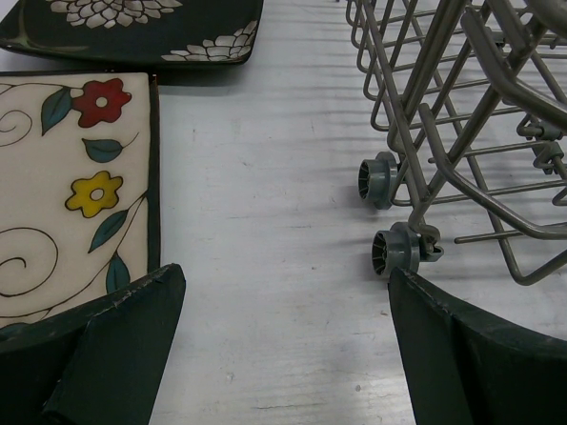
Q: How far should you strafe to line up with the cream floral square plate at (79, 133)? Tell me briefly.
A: Approximately 14.1 cm to the left.
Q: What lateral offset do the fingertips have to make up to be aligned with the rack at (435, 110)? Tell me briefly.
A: Maybe 6.1 cm to the right.
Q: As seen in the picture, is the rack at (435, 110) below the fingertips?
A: No.
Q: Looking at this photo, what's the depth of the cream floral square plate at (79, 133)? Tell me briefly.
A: Somewhere near 24.7 cm.
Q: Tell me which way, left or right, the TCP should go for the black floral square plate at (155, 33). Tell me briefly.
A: It's left for the black floral square plate at (155, 33).
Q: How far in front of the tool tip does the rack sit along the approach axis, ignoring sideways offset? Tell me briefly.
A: 5.3 cm more.
